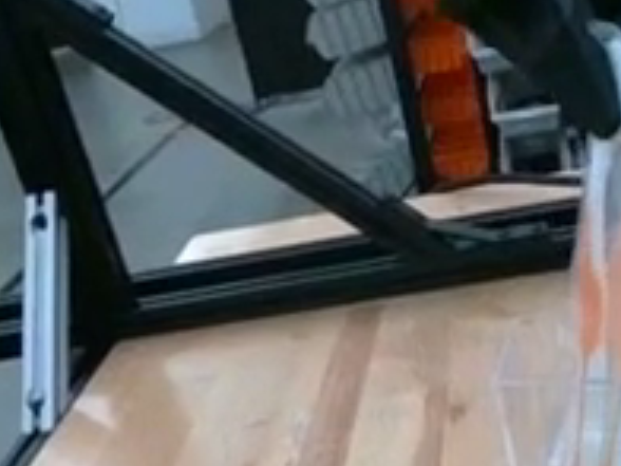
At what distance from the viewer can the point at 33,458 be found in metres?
0.563

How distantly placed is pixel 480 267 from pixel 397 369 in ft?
0.359

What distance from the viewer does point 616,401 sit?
1.187ft

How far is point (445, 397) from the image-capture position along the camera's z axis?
20.04 inches

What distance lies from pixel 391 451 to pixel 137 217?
3070 millimetres

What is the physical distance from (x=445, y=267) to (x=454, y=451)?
0.615 feet

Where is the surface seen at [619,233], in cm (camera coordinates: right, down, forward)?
(10.7, 0.0, 34.9)

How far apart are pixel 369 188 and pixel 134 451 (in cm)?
21.0

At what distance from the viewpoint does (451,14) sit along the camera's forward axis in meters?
0.354

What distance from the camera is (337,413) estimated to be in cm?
52.1

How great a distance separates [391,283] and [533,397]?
6.70 inches

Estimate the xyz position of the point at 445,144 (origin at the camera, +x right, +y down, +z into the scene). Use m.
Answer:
(0.341, -0.216, 2.575)

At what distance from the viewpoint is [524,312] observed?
57.5 cm

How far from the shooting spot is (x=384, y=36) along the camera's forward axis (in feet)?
8.344

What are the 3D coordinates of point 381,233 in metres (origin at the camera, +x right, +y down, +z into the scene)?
(0.045, 0.001, 0.634)

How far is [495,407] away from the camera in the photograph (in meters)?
0.486

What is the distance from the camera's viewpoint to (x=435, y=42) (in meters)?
2.485
